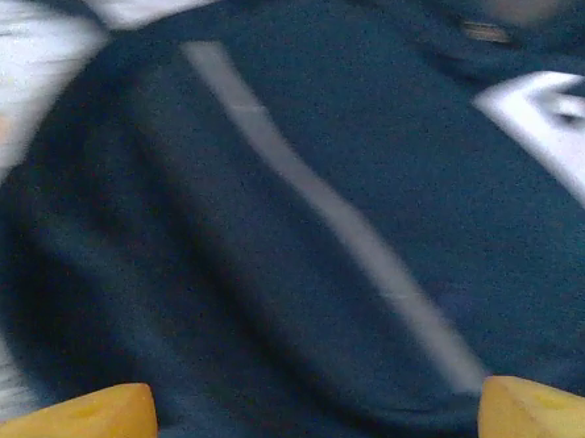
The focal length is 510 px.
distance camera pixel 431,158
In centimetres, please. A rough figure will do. 26 centimetres
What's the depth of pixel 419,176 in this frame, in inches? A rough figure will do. 10 inches
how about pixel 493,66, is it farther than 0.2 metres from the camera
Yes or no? yes
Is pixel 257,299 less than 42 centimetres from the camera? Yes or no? yes
